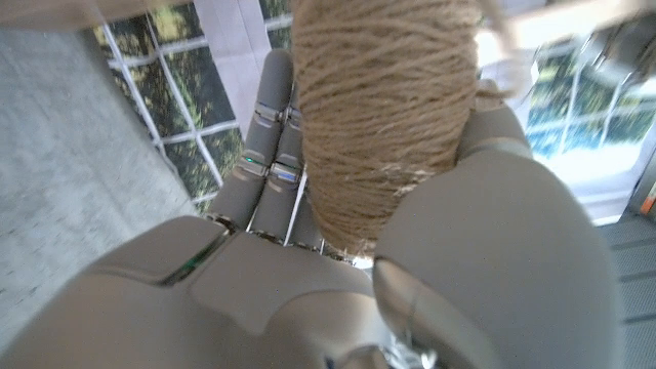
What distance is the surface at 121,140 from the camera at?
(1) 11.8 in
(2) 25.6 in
2
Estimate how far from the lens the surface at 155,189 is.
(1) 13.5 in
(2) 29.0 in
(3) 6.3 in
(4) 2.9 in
2
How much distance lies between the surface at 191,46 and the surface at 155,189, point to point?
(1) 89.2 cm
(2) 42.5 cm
2
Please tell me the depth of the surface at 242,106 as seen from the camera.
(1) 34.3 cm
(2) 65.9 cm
2
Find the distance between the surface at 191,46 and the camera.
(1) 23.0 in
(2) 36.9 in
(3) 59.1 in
1
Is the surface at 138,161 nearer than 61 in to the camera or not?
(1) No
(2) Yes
2
